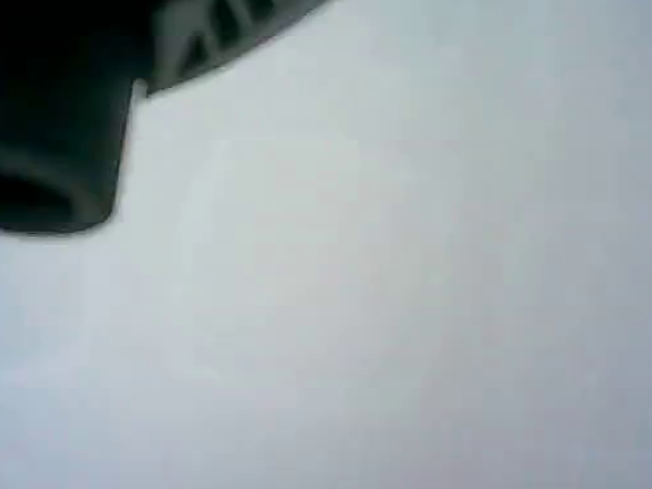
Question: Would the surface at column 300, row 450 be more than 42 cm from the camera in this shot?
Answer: no

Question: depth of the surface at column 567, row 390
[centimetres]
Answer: approx. 27.6 cm

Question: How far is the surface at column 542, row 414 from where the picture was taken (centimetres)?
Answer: approx. 27.6 cm

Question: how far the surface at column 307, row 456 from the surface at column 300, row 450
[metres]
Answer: approx. 0.004 m

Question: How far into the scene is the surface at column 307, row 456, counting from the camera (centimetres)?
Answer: approx. 27.3 cm

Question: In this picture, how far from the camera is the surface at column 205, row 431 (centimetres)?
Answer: approx. 27.1 cm

